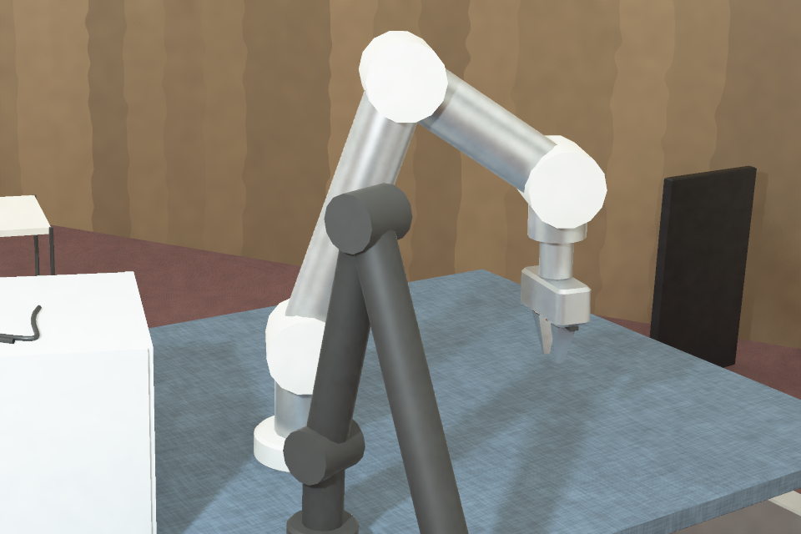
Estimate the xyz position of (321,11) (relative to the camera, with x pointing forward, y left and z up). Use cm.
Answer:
(478.7, 27.5, 89.1)

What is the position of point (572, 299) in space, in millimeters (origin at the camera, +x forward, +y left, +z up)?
(1673, -210, -39)

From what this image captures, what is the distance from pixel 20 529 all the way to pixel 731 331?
309.1 cm

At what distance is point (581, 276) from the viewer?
15.227ft

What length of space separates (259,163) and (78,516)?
3669 millimetres

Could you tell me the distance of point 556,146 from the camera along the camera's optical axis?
5.445ft

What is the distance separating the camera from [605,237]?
4.571 m

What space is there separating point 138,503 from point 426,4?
11.115ft

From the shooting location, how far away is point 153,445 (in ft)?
4.724

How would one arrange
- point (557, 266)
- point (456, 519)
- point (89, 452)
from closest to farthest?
point (456, 519)
point (89, 452)
point (557, 266)

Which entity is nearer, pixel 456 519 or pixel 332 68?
pixel 456 519

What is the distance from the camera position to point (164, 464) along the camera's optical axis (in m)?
1.714

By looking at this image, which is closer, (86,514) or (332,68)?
(86,514)

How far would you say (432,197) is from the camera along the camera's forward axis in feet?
15.725

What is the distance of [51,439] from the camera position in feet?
4.612

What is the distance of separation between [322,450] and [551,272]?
0.419 metres

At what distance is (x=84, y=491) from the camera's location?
143.1 cm

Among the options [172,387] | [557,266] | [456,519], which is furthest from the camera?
[172,387]

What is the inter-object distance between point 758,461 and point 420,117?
25.33 inches

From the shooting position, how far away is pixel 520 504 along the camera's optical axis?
5.387 ft

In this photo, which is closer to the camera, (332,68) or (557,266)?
(557,266)

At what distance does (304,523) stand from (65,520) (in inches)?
9.98

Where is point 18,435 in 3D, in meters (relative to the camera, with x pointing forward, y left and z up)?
(1.396, 0.388, -0.172)
